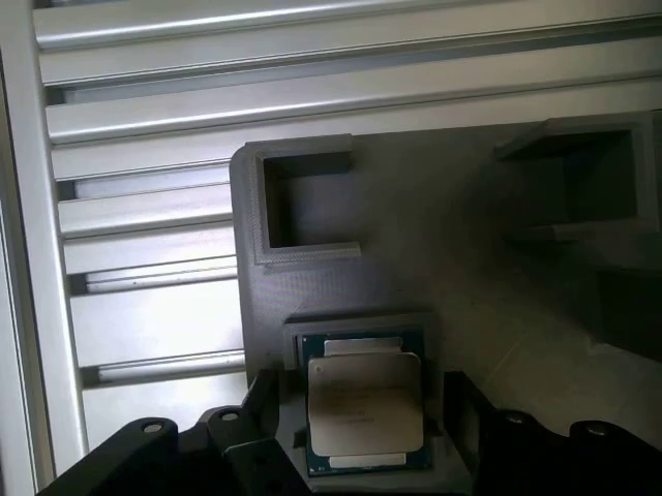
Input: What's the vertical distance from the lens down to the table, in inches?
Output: The camera is at 6.5 in.
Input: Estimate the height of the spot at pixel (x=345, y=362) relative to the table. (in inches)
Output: It's 0.7 in up.
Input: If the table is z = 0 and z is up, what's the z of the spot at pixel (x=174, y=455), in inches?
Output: Its height is 2.9 in.
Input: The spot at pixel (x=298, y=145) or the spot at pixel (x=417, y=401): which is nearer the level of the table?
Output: It's the spot at pixel (x=417, y=401).
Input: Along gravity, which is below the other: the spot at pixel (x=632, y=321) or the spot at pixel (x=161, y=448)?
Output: The spot at pixel (x=632, y=321) is lower.
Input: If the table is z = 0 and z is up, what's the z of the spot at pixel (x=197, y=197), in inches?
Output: It's 0.0 in up.
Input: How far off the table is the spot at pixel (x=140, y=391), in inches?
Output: Its height is 0.0 in.
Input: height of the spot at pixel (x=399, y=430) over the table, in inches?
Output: Its height is 0.7 in.
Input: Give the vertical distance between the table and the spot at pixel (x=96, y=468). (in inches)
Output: Its height is 3.5 in.
